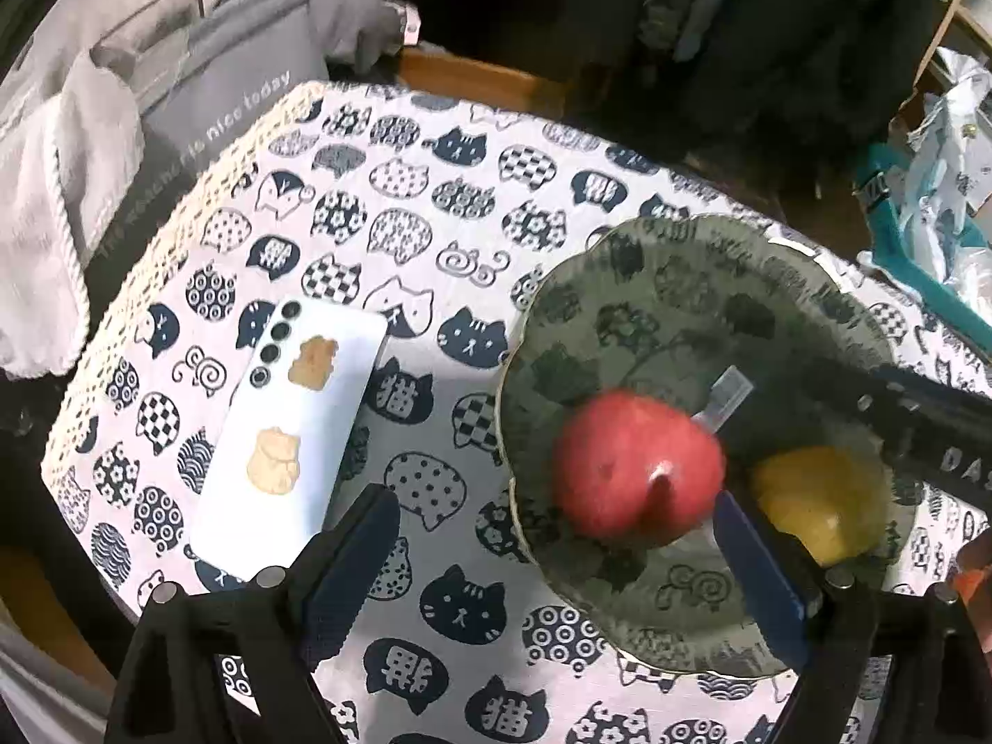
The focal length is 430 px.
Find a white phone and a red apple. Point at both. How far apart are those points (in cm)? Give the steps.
White phone: pixel (296, 404), depth ≈ 19.2 cm
Red apple: pixel (635, 470), depth ≈ 15.3 cm
Gap in the image plane ≈ 16.5 cm
Depth gap = 19.2 - 15.3 = 3.9 cm
Distance = √(gap in the image plane² + depth gap²) = √(16.5² + 3.9²) = 17.0 cm
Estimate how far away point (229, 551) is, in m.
0.151
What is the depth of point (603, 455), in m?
0.157
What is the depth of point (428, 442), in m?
0.211
